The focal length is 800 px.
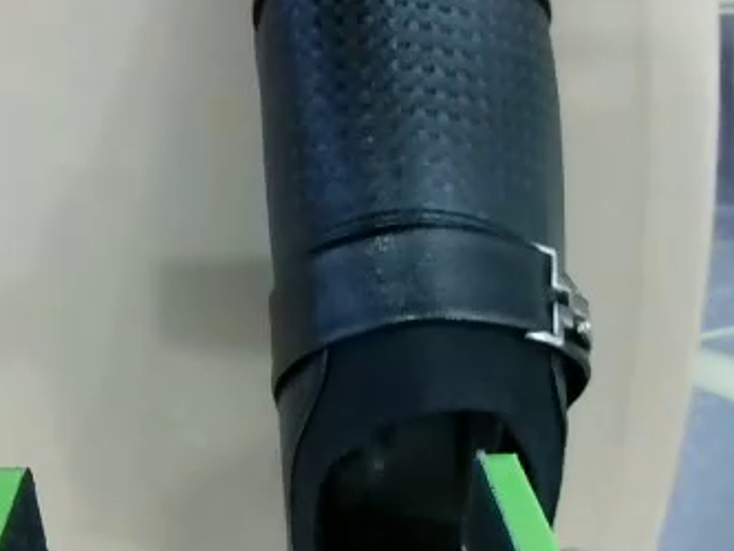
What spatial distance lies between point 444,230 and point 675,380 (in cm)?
15.4

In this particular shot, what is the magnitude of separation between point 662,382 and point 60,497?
221mm

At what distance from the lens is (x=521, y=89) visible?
19.3cm

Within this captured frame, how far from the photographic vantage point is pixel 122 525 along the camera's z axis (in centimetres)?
27.0

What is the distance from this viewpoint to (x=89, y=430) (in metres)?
0.258

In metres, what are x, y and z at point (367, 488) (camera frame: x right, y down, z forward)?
(0.001, 0.049, 0.180)

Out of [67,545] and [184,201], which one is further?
[67,545]

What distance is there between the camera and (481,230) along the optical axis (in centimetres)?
17.5

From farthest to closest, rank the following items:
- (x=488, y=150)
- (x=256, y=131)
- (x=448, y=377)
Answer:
(x=256, y=131)
(x=488, y=150)
(x=448, y=377)

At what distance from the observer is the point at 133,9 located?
0.222 metres

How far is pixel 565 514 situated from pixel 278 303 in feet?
0.541

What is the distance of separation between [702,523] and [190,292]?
1421mm

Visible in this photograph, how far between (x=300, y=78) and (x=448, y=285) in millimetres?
62

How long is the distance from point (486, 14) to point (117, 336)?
152 millimetres

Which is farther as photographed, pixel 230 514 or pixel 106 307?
pixel 230 514

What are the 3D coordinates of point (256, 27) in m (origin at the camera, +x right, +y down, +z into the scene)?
(-0.028, -0.067, 0.206)

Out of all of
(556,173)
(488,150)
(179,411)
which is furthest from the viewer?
(179,411)

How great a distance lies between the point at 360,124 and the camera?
0.586 feet

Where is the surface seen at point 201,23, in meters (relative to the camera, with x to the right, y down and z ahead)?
(-0.048, -0.075, 0.227)

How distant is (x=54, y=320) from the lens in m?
0.246

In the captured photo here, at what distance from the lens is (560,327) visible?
177mm

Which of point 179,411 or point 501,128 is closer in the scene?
point 501,128

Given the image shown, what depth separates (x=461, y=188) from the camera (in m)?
0.176
